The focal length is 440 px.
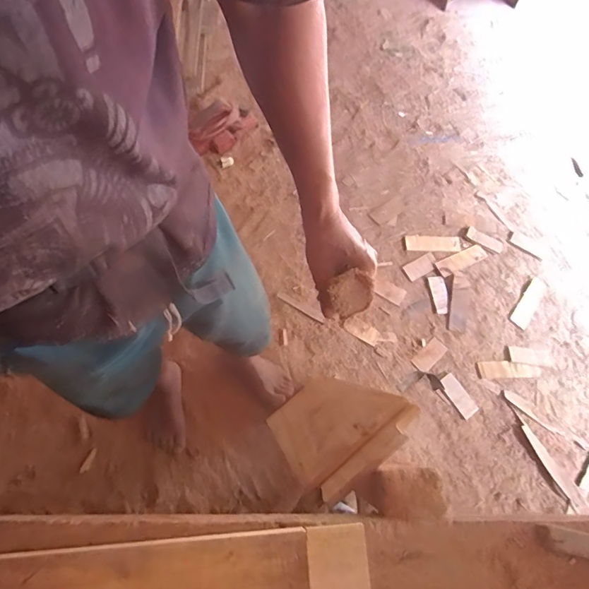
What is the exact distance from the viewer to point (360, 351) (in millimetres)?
1235

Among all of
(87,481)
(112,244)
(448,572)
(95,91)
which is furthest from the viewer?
(87,481)

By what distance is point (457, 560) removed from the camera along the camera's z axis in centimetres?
43.7

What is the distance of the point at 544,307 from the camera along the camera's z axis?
52.09 inches

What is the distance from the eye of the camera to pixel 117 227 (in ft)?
0.885

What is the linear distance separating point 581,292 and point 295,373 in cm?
91.4

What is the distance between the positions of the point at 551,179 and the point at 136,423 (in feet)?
5.096

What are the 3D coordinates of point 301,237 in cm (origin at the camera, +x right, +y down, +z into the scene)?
(2.1, -18.2, 139.7)

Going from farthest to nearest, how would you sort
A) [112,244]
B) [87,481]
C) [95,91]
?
[87,481], [112,244], [95,91]

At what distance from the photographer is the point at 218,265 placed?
597mm

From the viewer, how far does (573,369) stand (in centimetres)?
123.6

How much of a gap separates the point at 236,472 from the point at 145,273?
838 millimetres

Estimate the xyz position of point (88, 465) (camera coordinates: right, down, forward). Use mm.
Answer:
(-511, 425, 1086)

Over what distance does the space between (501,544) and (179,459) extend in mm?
840

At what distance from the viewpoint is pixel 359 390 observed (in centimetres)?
78.7

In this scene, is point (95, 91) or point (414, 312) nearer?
point (95, 91)

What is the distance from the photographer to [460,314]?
4.285 ft

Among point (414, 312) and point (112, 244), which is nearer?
point (112, 244)

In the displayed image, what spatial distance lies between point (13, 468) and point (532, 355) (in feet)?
4.575

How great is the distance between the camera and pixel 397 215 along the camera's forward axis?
143.8cm

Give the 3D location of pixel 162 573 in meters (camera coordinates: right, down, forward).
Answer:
(-0.118, 0.249, 0.390)

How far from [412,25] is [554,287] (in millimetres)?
1184

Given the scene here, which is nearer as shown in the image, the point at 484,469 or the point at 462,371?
the point at 484,469
